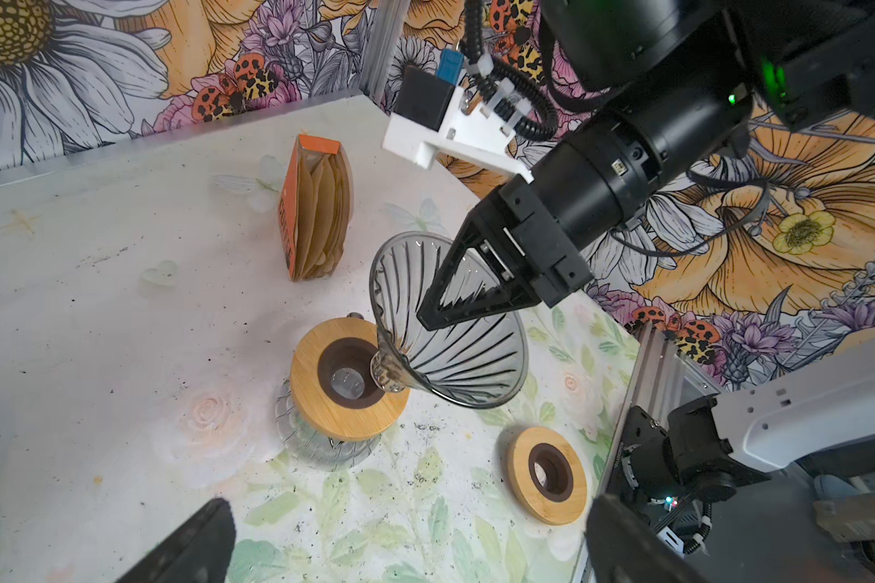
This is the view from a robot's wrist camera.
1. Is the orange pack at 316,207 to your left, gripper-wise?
Yes.
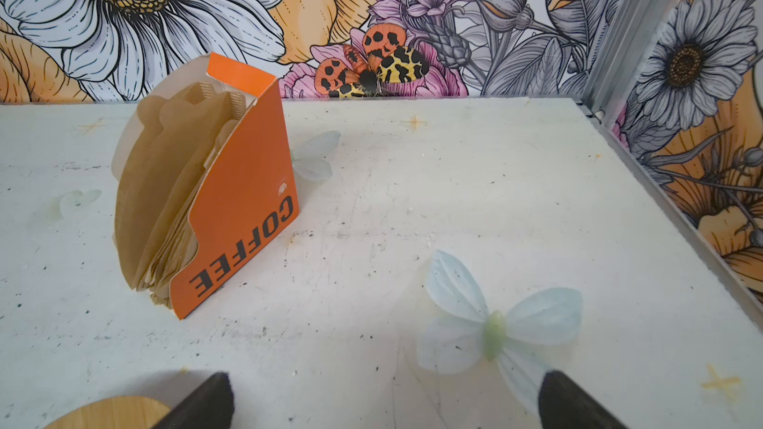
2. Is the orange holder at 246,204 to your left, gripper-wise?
Yes.
